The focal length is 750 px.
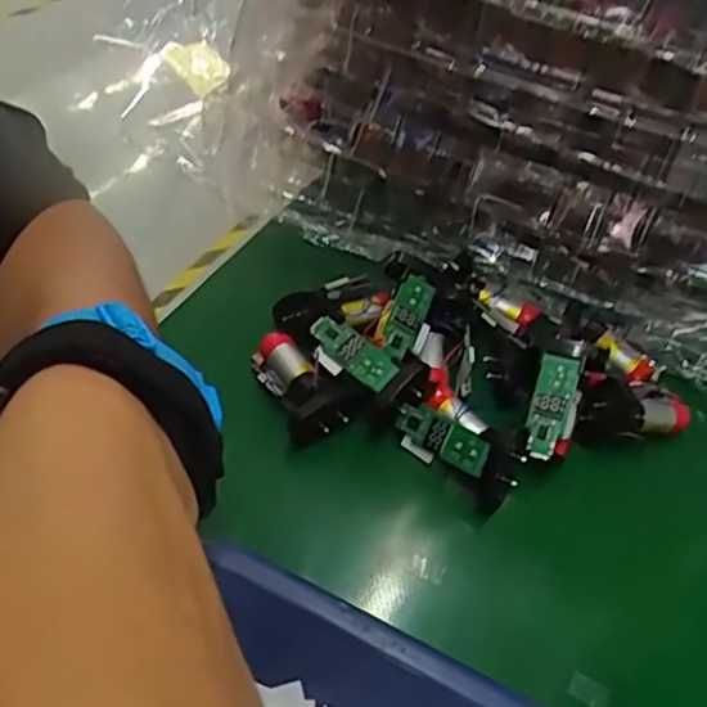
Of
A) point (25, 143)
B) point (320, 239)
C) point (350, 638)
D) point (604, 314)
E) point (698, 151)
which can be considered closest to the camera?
point (350, 638)

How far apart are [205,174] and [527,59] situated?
0.705 ft

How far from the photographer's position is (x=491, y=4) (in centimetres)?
26.0

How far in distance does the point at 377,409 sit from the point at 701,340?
158 mm

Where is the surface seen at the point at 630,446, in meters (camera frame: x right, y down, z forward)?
(0.118, 0.040, 0.318)

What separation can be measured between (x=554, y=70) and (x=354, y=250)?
145 millimetres

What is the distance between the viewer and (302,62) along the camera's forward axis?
0.360 metres

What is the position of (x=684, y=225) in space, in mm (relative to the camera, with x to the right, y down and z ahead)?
(140, -54, 315)

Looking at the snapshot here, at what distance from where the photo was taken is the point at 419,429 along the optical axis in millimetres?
299

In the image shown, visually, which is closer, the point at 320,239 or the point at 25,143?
the point at 25,143

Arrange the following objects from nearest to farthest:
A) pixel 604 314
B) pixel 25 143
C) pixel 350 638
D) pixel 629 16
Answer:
pixel 350 638 → pixel 629 16 → pixel 25 143 → pixel 604 314

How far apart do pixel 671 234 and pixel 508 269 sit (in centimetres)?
7.8

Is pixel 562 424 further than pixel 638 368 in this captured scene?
No

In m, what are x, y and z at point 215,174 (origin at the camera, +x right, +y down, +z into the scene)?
(-0.080, -0.104, 0.431)

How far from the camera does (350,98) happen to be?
35.2 cm

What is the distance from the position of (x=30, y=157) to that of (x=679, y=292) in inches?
11.40

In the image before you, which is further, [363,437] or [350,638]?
[363,437]

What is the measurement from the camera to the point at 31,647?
0.115 meters

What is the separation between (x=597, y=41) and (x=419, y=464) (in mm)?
167

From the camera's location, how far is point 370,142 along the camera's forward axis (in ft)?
1.199

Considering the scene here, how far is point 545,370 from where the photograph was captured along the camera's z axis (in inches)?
11.95

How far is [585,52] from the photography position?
0.258 metres

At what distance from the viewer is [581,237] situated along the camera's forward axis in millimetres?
339
